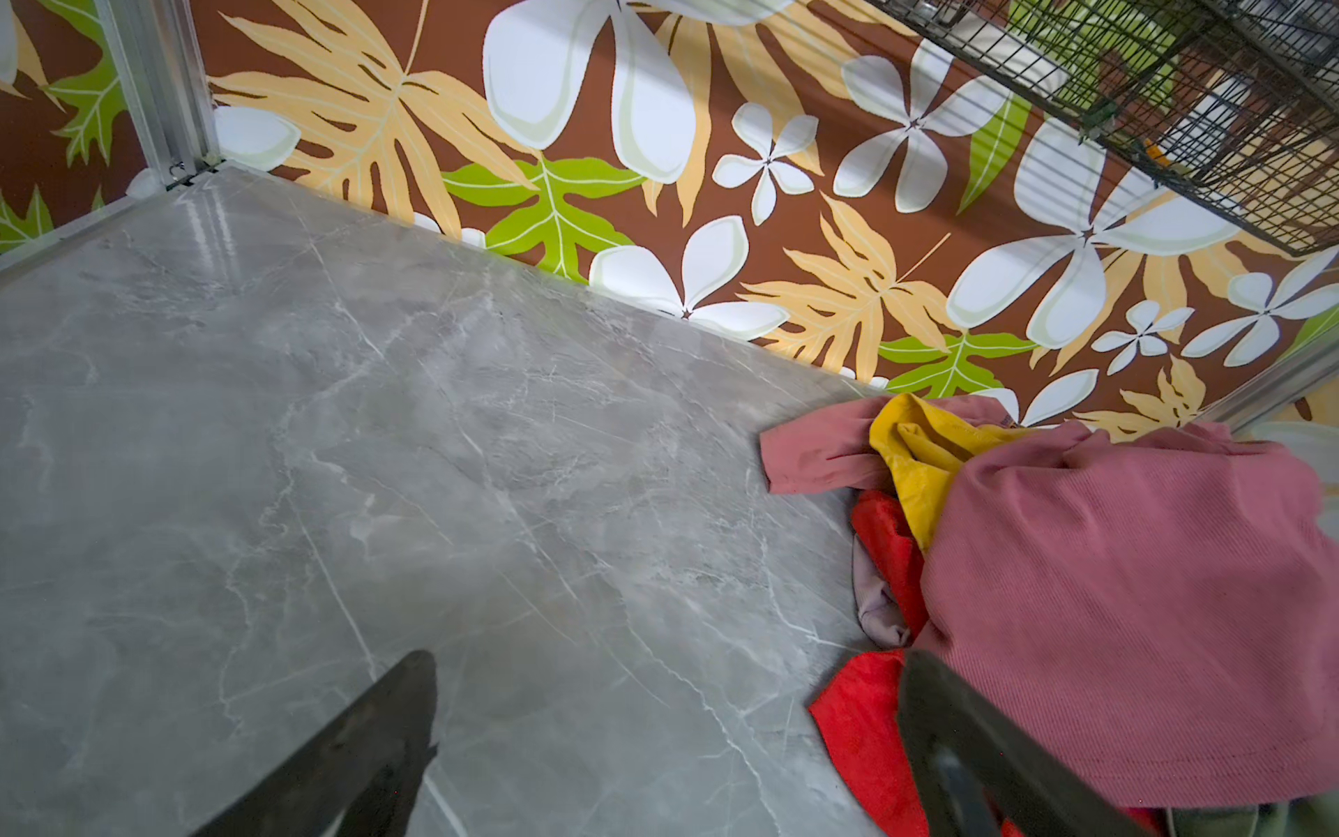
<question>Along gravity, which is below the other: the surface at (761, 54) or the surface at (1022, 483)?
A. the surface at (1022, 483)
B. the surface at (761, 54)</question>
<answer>A. the surface at (1022, 483)</answer>
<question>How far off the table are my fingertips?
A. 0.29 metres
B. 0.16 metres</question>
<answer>B. 0.16 metres</answer>
